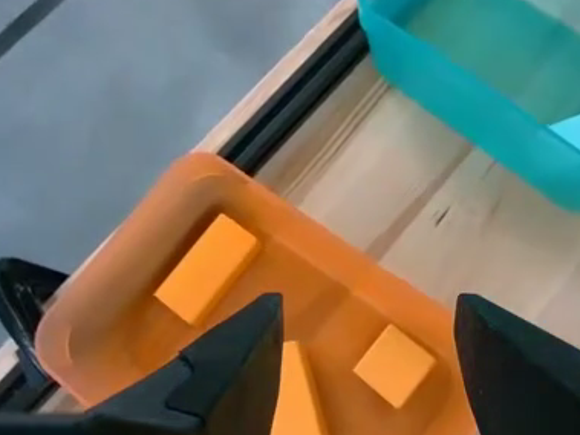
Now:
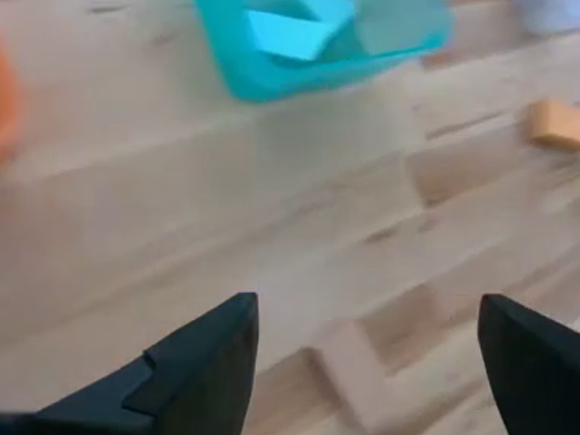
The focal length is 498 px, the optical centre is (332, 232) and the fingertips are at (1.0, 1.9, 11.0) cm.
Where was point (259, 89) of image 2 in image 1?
out of view
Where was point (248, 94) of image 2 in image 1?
out of view
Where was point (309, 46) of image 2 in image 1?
out of view
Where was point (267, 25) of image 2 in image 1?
[571, 133]
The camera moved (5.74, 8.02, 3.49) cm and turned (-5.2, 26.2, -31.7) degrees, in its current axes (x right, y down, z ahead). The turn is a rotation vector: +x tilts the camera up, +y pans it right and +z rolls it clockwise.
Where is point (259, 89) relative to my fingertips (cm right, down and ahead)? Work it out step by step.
Match in image 1: out of view, so can't triangulate
Estimated depth ≈ 26.1 cm
Right of the camera = (x − centre x) × depth ÷ focal length = (259 − 332) × 26.1 ÷ 498 = -3.8 cm
Down from the camera = (y − centre y) × depth ÷ focal length = (89 − 232) × 26.1 ÷ 498 = -7.5 cm
Offset = (right, down, depth) − fingertips = (-3.8, -7.5, 26.1) − (1.0, 1.9, 11.0) = (-4.8, -9.4, 15.1) cm
Is that point where the fingertips would close? no
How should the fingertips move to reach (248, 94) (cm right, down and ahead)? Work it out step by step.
Match in image 1: out of view, so can't triangulate
Estimated depth ≈ 27.5 cm
Right of the camera = (x − centre x) × depth ÷ focal length = (248 − 332) × 27.5 ÷ 498 = -4.6 cm
Down from the camera = (y − centre y) × depth ÷ focal length = (94 − 232) × 27.5 ÷ 498 = -7.6 cm
Offset = (right, down, depth) − fingertips = (-4.6, -7.6, 27.5) − (1.0, 1.9, 11.0) = (-5.6, -9.5, 16.5) cm
Is that point where the fingertips would close? no
